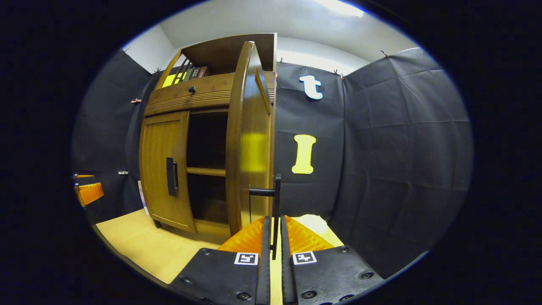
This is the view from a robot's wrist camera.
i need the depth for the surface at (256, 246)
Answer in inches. 3.1 in
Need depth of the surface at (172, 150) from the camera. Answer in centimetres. 36.5 cm
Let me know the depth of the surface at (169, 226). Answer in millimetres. 447 mm
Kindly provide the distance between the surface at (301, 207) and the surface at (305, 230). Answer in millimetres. 979 mm
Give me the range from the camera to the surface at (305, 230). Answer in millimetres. 97 mm
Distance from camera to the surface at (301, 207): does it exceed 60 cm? yes
